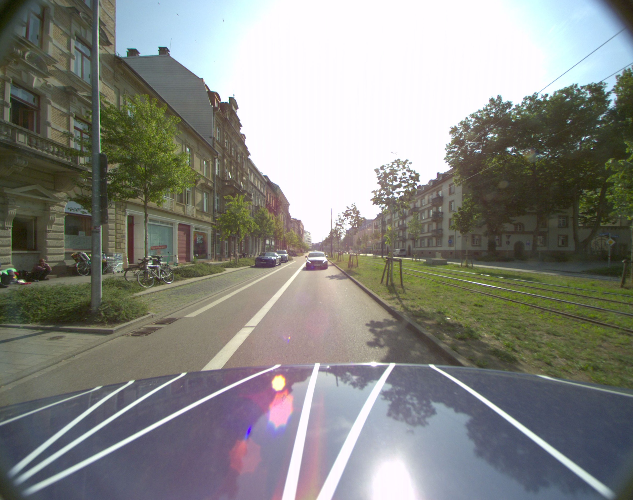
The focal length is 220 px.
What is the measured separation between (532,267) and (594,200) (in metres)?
31.9

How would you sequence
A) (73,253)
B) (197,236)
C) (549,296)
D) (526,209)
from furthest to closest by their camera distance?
(526,209) → (197,236) → (73,253) → (549,296)

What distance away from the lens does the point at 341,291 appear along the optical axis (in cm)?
862

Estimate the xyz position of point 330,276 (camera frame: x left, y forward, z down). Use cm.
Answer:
(-76, 1369, 145)

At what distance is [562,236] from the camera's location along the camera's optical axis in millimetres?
37228

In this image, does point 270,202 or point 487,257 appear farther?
point 270,202

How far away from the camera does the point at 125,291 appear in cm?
748

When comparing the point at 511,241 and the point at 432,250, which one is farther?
the point at 432,250

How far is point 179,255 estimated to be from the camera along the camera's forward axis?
18.9m

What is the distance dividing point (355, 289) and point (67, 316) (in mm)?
7979

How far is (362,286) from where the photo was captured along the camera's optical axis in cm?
936

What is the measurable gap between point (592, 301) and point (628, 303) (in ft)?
2.55

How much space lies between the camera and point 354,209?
1837 cm

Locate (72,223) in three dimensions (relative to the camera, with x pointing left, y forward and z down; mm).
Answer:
(13667, 12394, -1612)

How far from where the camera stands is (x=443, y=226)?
4313 cm

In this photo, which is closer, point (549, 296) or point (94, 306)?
point (94, 306)

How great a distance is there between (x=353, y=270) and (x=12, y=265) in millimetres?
16187

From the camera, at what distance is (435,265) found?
876 inches

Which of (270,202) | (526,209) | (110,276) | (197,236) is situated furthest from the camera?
(270,202)

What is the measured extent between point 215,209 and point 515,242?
46.3m

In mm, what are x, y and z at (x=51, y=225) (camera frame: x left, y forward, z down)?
(11546, 9635, -1158)

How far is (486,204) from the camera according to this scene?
31.1m

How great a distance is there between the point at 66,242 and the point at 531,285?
21.9 meters
